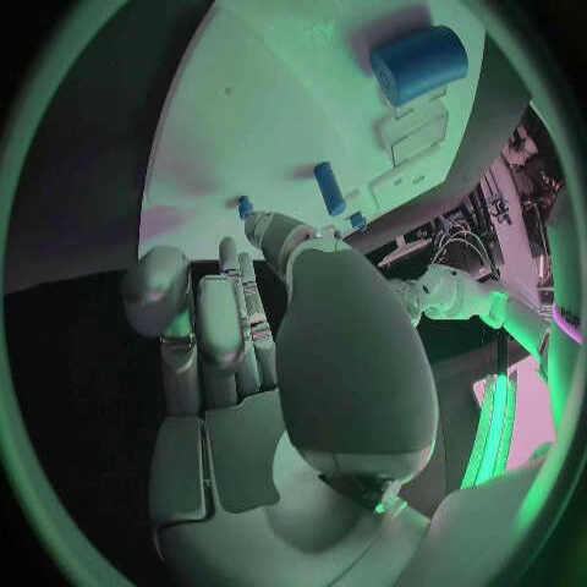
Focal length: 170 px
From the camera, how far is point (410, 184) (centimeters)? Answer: 19.6 cm.
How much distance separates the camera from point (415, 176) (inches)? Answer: 7.1 in or so.
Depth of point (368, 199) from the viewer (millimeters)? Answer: Estimated at 225 mm.
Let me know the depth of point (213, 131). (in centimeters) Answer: Depth: 7.7 cm.
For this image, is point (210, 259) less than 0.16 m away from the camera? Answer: no
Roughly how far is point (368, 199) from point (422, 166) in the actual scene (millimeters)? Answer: My estimate is 95 mm.
